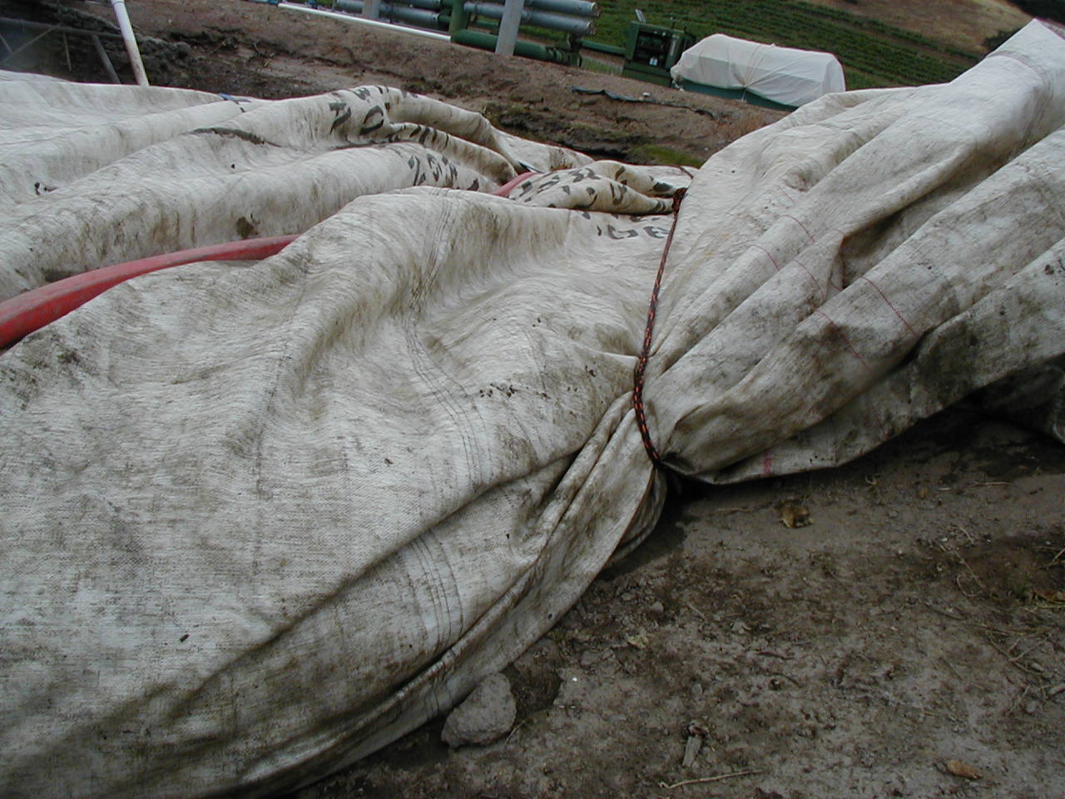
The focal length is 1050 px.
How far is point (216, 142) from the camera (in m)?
2.47
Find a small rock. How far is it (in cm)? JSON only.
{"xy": [482, 715], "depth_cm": 174.4}
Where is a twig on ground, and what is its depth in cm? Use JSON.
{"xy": [708, 779], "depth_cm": 163.4}
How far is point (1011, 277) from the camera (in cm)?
198.0
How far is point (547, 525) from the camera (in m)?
1.85
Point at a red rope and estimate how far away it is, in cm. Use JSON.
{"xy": [647, 339], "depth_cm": 221.8}
